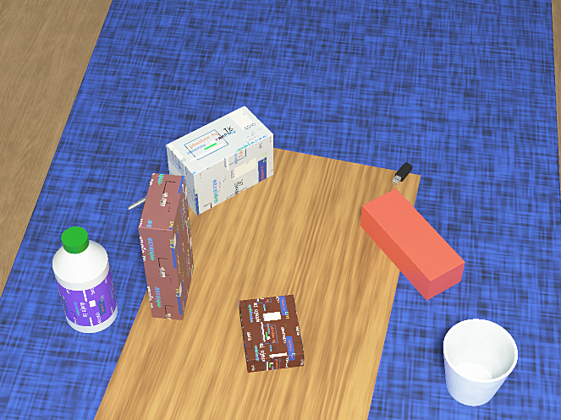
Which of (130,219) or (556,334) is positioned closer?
(556,334)

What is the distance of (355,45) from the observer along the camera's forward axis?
1.653 meters

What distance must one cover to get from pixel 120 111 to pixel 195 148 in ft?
0.695

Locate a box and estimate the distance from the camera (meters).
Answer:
[222,158], 1.383 meters

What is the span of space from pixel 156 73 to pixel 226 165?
28.5 cm

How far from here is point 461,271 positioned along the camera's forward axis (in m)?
1.341

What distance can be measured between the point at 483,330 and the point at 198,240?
397 millimetres

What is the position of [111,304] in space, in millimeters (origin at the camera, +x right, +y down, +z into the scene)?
(-207, 116, 1294)

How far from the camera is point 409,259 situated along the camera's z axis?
133.1 centimetres

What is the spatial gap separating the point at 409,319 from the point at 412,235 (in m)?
0.110

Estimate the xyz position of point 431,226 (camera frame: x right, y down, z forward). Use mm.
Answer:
(196, 22, 1363)

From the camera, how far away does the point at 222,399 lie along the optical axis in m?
1.249

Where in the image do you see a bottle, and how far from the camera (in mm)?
[85, 282], 1229 mm

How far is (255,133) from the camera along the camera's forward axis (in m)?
1.412

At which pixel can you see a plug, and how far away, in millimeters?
(402,173), 1465 millimeters

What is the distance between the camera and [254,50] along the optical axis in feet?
5.393

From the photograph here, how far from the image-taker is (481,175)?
1.479m

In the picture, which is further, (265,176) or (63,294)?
(265,176)

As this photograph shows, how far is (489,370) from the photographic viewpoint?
126.8 centimetres
